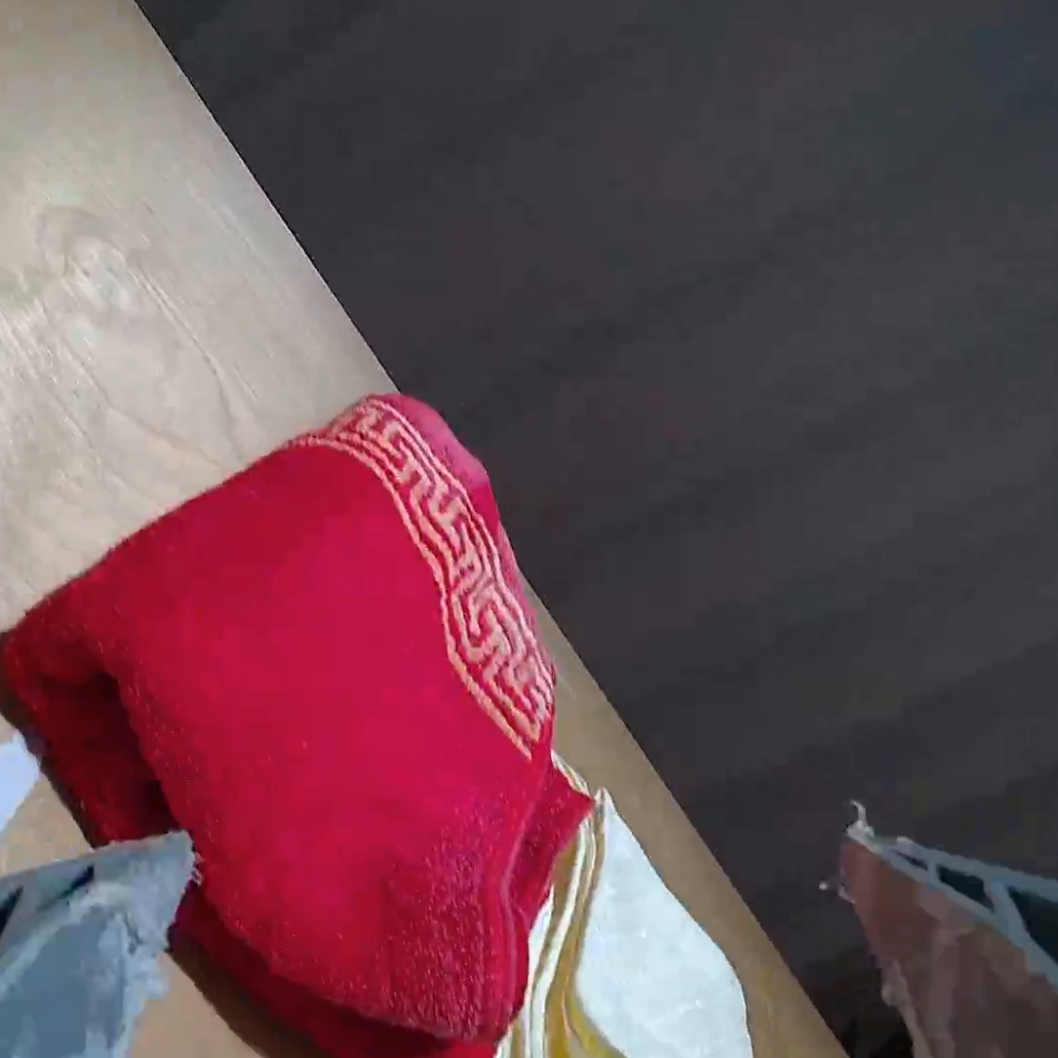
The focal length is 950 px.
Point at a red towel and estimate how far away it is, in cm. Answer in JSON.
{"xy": [306, 671], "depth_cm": 23.1}
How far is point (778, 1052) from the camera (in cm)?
59.2
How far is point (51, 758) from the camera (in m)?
0.208
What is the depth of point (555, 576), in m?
1.171
